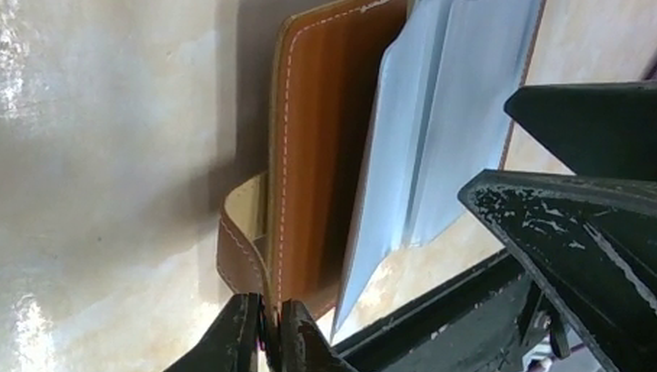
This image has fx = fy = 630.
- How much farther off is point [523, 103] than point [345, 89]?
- About 6.8 centimetres
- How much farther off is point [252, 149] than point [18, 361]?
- About 3.5 centimetres
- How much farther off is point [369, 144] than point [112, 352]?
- About 2.5 centimetres
